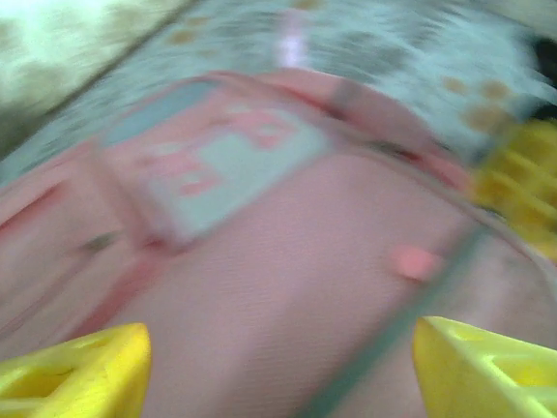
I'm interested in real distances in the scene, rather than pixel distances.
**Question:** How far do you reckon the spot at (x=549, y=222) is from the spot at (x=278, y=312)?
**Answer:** 11.7 centimeters

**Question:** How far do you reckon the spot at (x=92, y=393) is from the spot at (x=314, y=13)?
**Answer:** 52.8 centimeters

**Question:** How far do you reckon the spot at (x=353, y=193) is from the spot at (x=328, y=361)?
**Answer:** 8.2 centimeters

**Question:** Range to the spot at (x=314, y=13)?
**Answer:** 49.8 centimeters

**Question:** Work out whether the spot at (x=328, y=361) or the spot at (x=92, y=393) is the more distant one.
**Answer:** The spot at (x=328, y=361)

